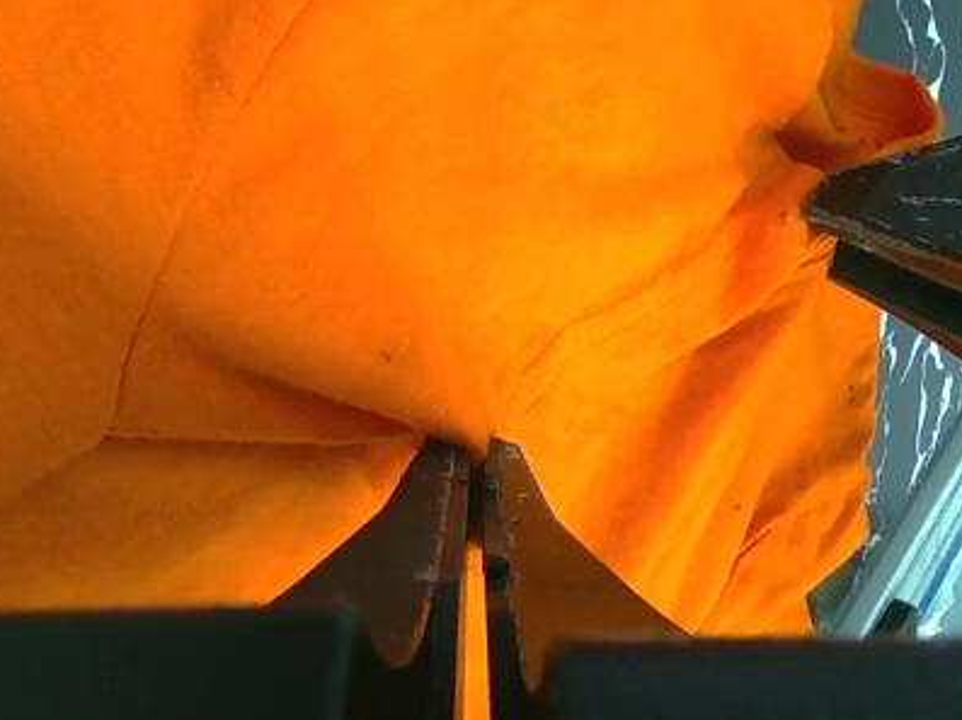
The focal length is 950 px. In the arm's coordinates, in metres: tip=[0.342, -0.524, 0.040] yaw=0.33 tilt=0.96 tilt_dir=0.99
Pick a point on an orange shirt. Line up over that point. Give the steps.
Orange shirt: pixel (214, 122)
Spot straight below the gripper: (436, 441)
Offset right in the picture ≈ -0.038 m
Offset up in the picture ≈ 0.054 m
Picture right, in the arm's axes = (cos(yaw), sin(yaw)) = (cos(0.33), sin(0.33)) = (0.946, 0.324)
Picture up, in the arm's axes = (-sin(yaw), cos(yaw)) = (-0.324, 0.946)
Move = offset right · picture right + offset up · picture up = -0.038 · (0.946, 0.324) + 0.054 · (-0.324, 0.946) = (-0.053, 0.039) m
New position = tip + move = (0.342, -0.524) + (-0.053, 0.039) = (0.289, -0.485) m
Length of the move = √((-0.053)² + 0.039²) = 0.066 m
Lined up already (within 0.02 m)? 0.066 ≥ 0.02, so no
